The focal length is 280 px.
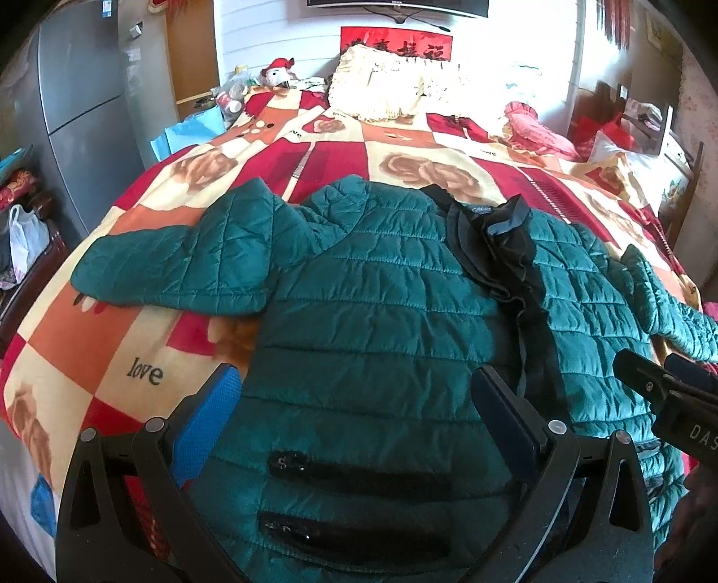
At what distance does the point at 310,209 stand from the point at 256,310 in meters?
0.161

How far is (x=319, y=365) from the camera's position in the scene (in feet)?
0.627

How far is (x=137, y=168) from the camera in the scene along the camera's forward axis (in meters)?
1.111

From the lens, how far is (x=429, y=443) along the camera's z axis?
0.153 metres

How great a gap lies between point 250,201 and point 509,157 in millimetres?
870

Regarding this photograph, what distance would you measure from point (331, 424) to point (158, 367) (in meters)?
0.175

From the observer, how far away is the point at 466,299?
0.765 feet

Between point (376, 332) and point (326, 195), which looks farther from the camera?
point (326, 195)

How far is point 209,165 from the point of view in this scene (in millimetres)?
508

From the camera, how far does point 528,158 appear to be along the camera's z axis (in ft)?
2.326

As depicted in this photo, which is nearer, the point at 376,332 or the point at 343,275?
the point at 376,332

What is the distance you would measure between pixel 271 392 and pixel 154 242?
290 mm

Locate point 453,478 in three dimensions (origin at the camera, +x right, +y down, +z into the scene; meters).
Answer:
(0.060, 0.114, 0.134)

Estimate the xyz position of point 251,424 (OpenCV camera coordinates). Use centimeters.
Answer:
(-6.9, 8.7, 16.0)

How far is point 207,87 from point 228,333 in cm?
152.5

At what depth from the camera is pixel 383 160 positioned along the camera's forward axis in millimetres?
515

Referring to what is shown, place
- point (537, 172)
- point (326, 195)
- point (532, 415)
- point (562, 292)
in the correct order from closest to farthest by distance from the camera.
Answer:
point (532, 415)
point (562, 292)
point (326, 195)
point (537, 172)

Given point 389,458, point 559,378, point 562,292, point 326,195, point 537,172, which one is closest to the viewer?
point 389,458

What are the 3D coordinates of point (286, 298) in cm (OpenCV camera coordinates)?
(-5.8, 0.5, 23.1)

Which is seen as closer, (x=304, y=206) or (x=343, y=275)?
(x=343, y=275)

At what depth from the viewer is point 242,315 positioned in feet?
0.769

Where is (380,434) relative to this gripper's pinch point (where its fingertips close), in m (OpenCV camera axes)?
(0.016, 0.055, 0.029)

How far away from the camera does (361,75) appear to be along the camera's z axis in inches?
31.62

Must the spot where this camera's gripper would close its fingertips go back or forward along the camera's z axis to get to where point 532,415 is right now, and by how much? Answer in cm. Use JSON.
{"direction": "back", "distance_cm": 6.0}

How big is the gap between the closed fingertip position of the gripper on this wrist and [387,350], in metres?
0.073

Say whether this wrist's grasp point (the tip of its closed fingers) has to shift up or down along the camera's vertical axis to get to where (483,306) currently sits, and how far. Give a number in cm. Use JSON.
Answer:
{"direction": "up", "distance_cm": 2.3}

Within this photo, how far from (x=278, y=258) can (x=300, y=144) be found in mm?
475
